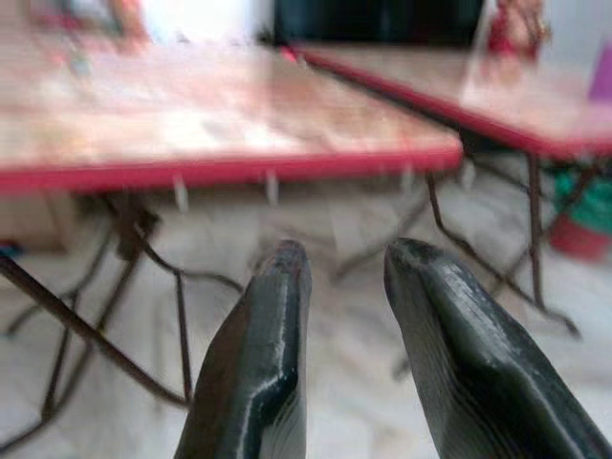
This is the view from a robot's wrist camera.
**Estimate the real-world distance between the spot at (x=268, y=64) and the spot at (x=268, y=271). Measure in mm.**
846 millimeters

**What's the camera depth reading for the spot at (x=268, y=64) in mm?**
840 millimeters

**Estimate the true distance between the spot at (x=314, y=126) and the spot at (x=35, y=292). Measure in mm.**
464 millimeters

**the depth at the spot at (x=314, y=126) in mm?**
458 millimeters

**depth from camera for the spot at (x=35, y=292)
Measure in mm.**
550 millimeters

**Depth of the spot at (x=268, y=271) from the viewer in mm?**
77 millimeters

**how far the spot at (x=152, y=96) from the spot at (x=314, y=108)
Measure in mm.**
220 millimeters

